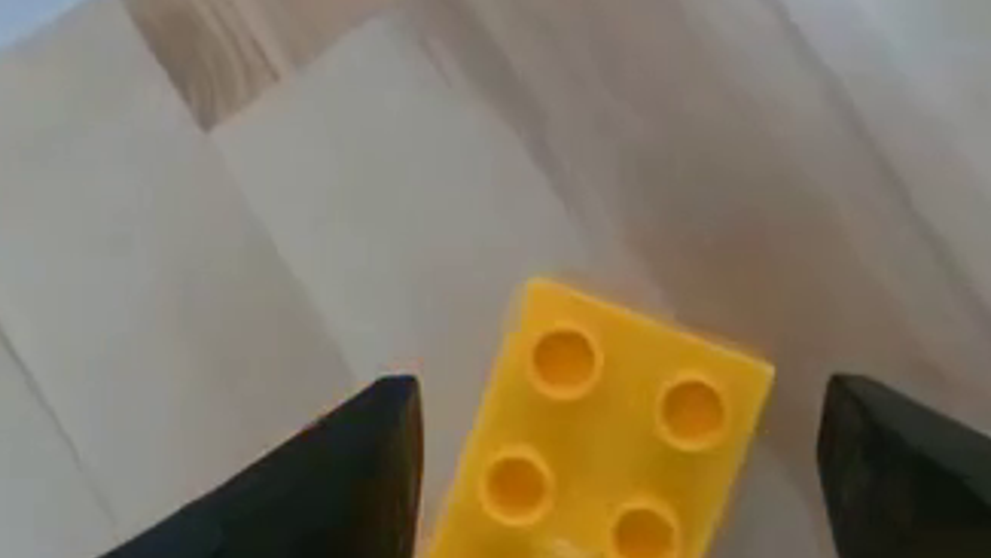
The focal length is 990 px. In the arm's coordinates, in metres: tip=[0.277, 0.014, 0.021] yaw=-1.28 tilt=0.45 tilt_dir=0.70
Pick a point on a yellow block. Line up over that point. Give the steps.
Yellow block: at (568, 553)
Where the gripper would land: (637, 407)
Offset right in the picture ≈ -0.008 m
Offset up in the picture ≈ -0.017 m
Picture right, in the arm's axes = (cos(yaw), sin(yaw)) = (cos(-1.28), sin(-1.28)) = (0.287, -0.958)
Picture up, in the arm's axes = (-sin(yaw), cos(yaw)) = (0.958, 0.287)
Move = offset right × picture right + offset up × picture up = -0.008 × (0.287, -0.958) + (-0.017) × (0.958, 0.287) = (-0.019, 0.003) m
Target = tip + move = (0.277, 0.014) + (-0.019, 0.003) = (0.258, 0.017) m
Length of the move = √((-0.019)² + 0.003²) = 0.019 m
Lined up already (within 0.02 m)? 0.019 < 0.02, so yes
